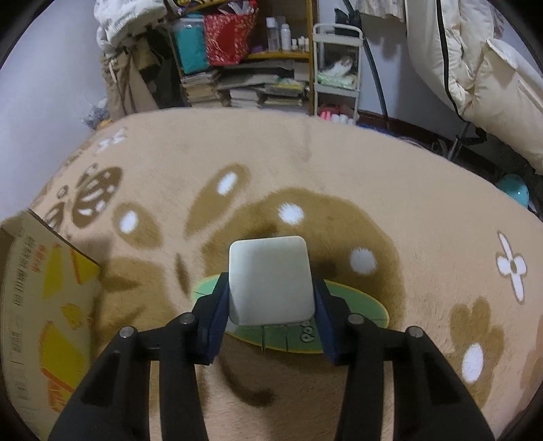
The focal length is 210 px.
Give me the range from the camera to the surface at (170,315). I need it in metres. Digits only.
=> 0.140
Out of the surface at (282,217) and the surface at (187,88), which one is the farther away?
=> surface at (187,88)
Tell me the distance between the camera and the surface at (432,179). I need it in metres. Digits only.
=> 0.198
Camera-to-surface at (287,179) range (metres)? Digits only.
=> 0.203
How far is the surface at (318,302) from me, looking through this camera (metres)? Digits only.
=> 0.096
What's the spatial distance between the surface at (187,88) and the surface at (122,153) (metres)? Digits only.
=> 0.837
